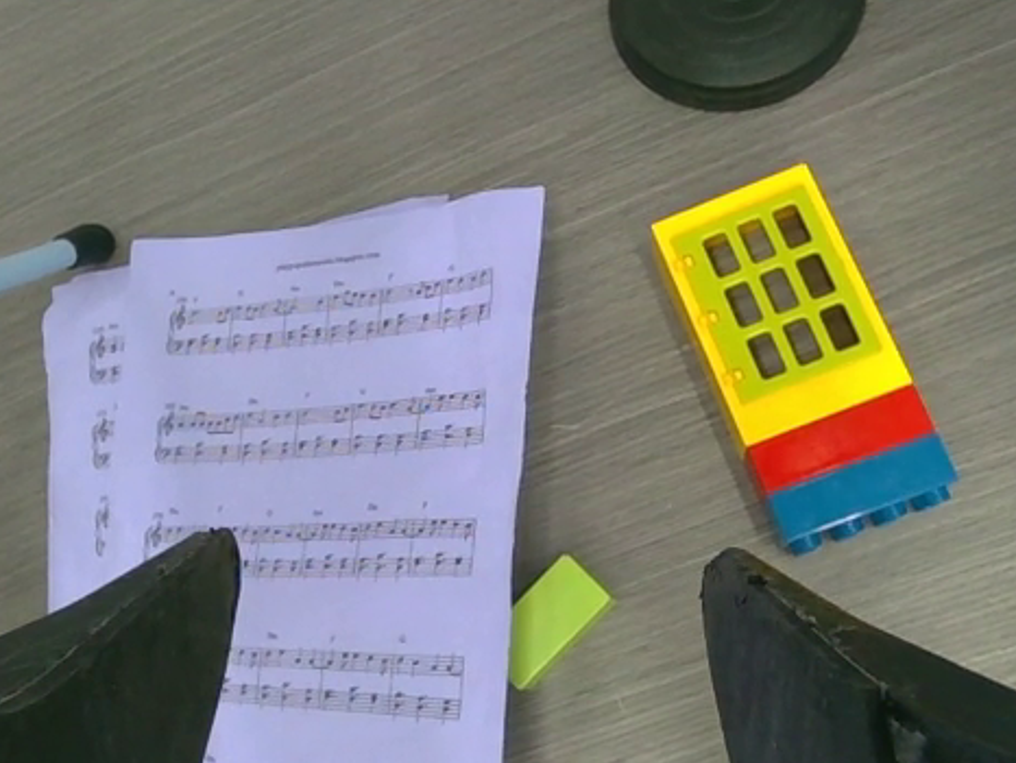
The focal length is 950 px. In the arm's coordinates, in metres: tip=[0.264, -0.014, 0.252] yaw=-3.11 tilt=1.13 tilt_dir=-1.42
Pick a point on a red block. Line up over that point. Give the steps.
Red block: pixel (879, 424)
Where the gripper would land: (621, 635)
Error right in the image ~ 0.098 m
Error up in the image ~ 0.073 m
Image right, in the arm's axes = (cos(yaw), sin(yaw)) = (cos(-3.11), sin(-3.11)) = (-1.000, -0.032)
Image up, in the arm's axes = (-sin(yaw), cos(yaw)) = (0.032, -1.000)
Move = error right * image right + error up * image up = 0.098 * (-1.000, -0.032) + 0.073 * (0.032, -1.000) = (-0.096, -0.076) m
Goal = tip + move = (0.264, -0.014) + (-0.096, -0.076) = (0.168, -0.090) m
Length of the move = sqrt((-0.096)**2 + (-0.076)**2) = 0.122 m
Lined up before the move (within 0.02 m)? 0.122 >= 0.02, so no
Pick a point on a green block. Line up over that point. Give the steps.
Green block: pixel (563, 602)
Where the gripper would land: (621, 635)
Error right in the image ~ -0.020 m
Error up in the image ~ 0.011 m
Image right, in the arm's axes = (cos(yaw), sin(yaw)) = (cos(-3.11), sin(-3.11)) = (-1.000, -0.032)
Image up, in the arm's axes = (-sin(yaw), cos(yaw)) = (0.032, -1.000)
Move = error right * image right + error up * image up = -0.020 * (-1.000, -0.032) + 0.011 * (0.032, -1.000) = (0.020, -0.010) m
Goal = tip + move = (0.264, -0.014) + (0.020, -0.010) = (0.284, -0.024) m
Length of the move = sqrt(0.020**2 + (-0.010)**2) = 0.022 m
Lined up before the move (within 0.02 m)? 0.022 >= 0.02, so no
